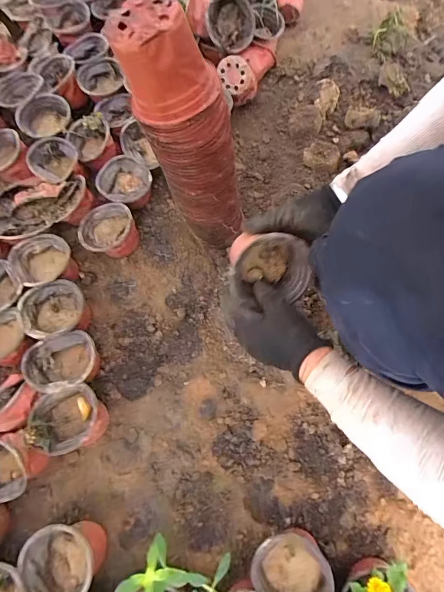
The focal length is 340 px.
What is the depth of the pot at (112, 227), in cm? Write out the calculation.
Endpoints: (77, 231), (138, 231)
Real span ≈ 11.5 cm
Apparent span = 138 - 77 = 61 px
Depth = focal length · real span / apparent span = 340 · 11.5 / 61 = 64.1 cm
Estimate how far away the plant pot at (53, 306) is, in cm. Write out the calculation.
Endpoints: (21, 319), (85, 299)
Real span ≈ 11.6 cm
Apparent span = √((85 - 21)² + (319 - 299)²) = 67 px
Depth = focal length · real span / apparent span = 340 · 11.6 / 67 = 58.9 cm
